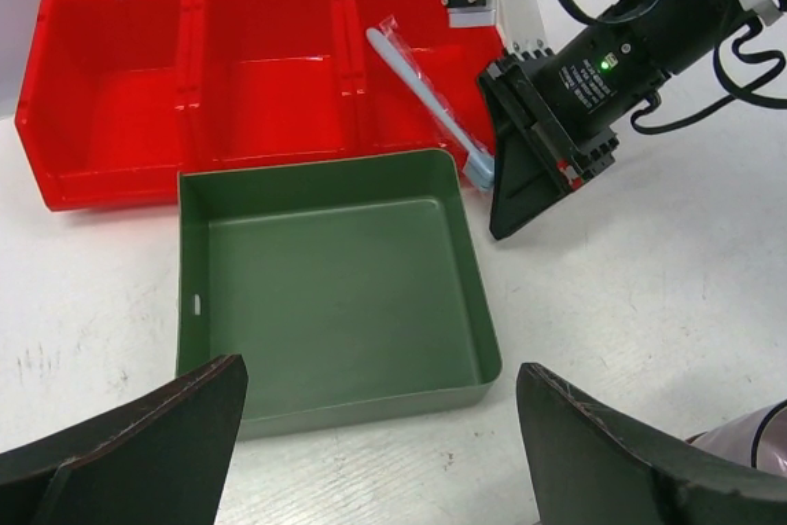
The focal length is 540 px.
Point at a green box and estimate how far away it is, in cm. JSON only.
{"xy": [331, 272], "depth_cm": 41.9}
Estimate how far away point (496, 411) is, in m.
0.38
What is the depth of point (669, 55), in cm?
29.5
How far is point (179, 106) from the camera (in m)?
0.38
